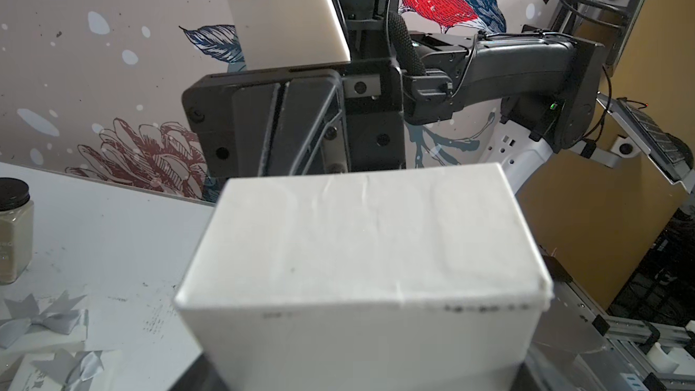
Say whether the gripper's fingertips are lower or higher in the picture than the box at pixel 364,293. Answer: lower
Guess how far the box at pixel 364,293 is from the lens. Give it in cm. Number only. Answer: 6.6
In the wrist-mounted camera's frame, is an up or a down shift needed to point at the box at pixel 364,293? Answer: up
